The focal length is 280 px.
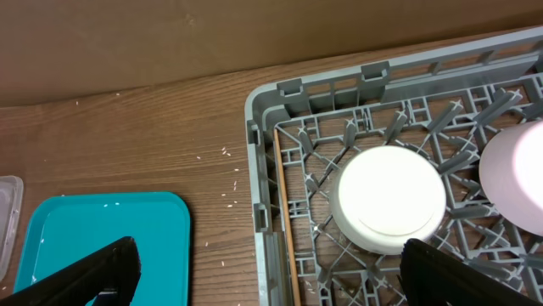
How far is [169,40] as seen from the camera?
15.10 inches

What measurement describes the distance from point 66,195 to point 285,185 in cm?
37.7

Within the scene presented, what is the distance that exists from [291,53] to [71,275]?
0.402 metres

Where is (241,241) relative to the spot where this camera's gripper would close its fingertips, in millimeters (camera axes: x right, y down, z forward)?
(-38, 91, 289)

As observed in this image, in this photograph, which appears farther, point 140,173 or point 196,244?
point 140,173

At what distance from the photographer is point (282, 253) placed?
33.6cm

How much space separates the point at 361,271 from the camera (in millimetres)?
323

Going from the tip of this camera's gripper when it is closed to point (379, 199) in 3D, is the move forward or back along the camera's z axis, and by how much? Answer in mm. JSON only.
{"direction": "forward", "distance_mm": 171}

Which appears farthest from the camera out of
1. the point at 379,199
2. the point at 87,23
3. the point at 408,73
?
the point at 87,23

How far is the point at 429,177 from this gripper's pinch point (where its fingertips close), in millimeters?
225

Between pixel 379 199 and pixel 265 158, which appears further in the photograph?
pixel 265 158

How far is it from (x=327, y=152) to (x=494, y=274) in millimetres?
222

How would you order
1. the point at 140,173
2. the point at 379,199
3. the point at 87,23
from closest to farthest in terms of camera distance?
the point at 379,199 → the point at 87,23 → the point at 140,173

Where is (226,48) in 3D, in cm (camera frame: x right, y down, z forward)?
(-6.2, -15.2, 40.3)

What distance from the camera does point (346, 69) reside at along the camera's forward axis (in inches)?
11.98

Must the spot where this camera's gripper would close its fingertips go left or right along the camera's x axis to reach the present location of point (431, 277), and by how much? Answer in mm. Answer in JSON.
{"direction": "right", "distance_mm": 47}

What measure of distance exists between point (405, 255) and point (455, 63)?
0.307 m

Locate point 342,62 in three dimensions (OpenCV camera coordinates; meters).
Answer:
(0.112, -0.136, 0.419)

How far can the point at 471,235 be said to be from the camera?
0.313 m

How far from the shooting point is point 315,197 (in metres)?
0.373

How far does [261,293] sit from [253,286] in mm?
107

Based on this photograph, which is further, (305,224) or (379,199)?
(305,224)

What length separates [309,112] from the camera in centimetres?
38.7

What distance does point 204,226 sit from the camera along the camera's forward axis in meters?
0.403

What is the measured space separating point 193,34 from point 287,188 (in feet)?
0.809

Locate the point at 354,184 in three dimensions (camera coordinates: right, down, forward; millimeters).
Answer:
(85, 32, 276)

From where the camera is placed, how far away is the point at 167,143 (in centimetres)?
45.9
